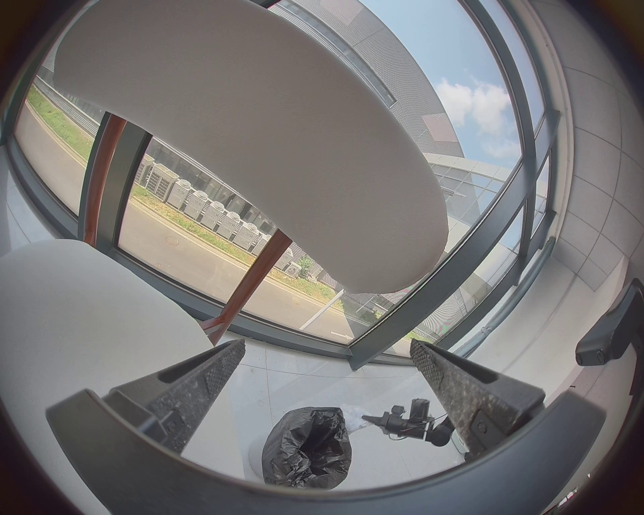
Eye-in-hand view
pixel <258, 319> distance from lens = 79 cm
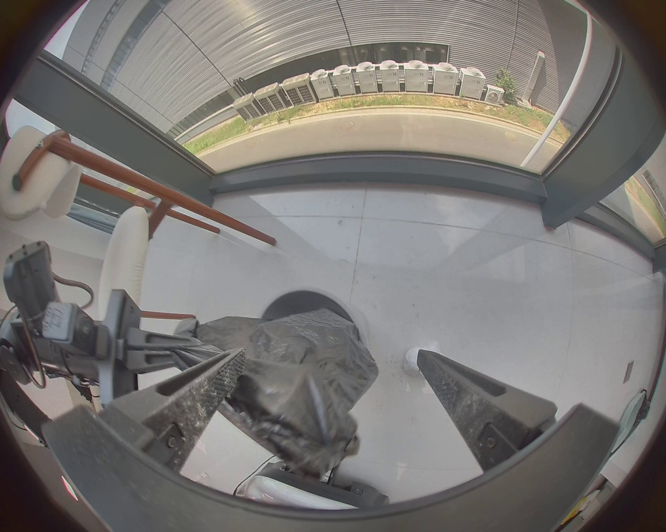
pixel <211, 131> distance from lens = 54 cm
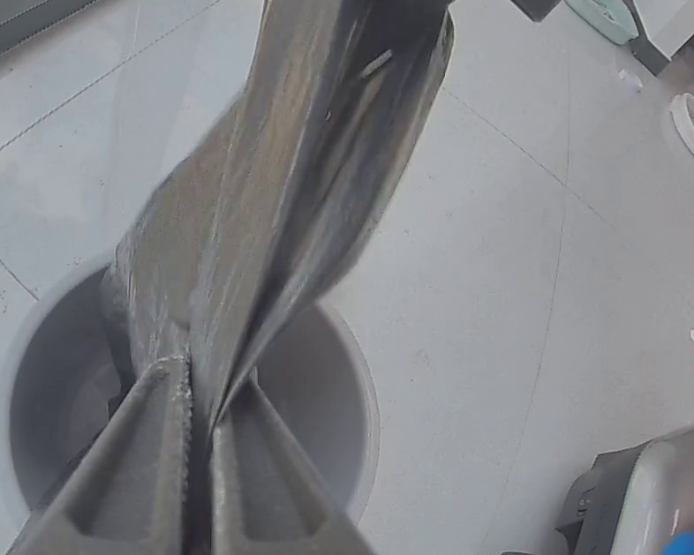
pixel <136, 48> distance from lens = 59 cm
